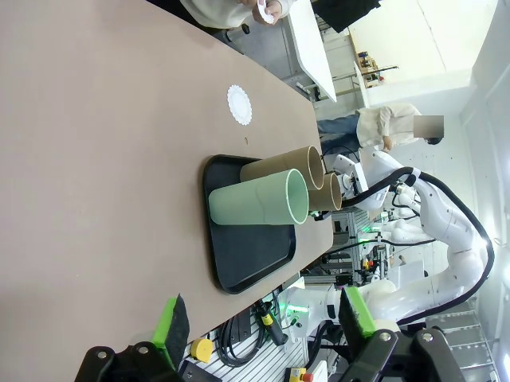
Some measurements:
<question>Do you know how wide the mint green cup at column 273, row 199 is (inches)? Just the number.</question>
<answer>2.8</answer>
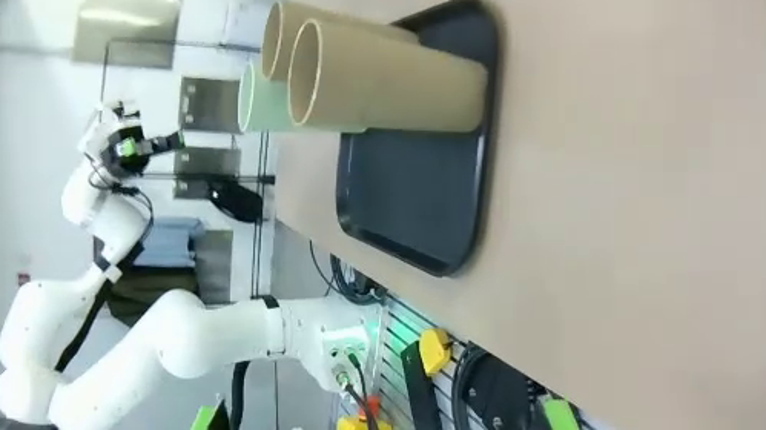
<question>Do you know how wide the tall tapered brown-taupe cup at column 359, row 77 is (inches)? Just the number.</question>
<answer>2.9</answer>
